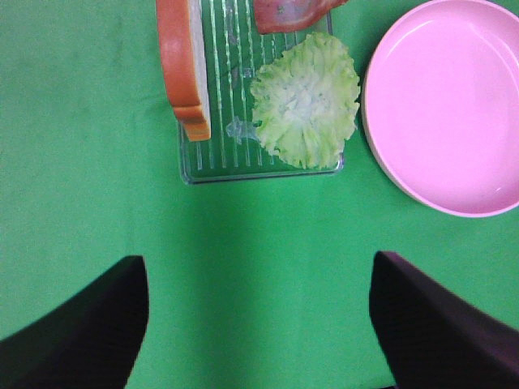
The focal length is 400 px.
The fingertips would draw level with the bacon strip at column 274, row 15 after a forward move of 0.31 m.
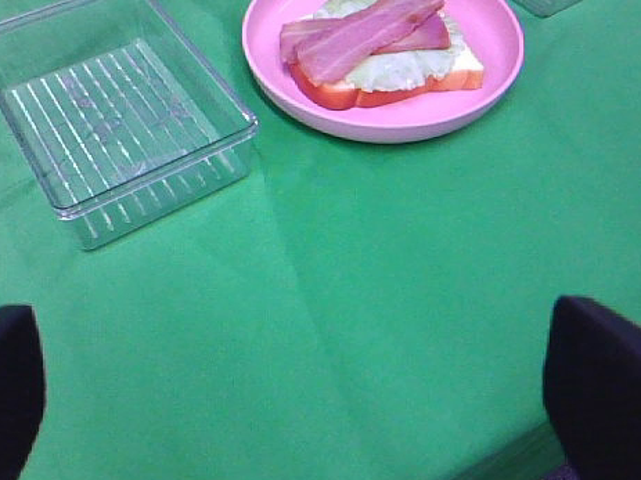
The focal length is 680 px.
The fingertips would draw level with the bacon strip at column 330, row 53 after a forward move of 0.39 m.
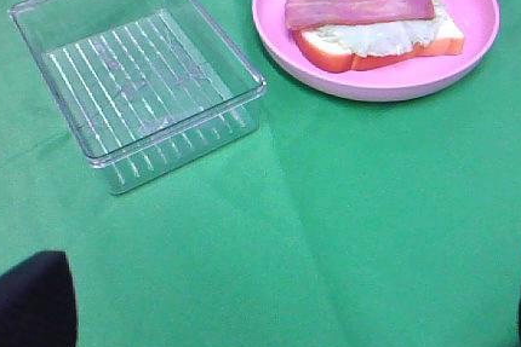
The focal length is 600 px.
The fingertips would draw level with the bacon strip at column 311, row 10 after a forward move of 0.41 m.
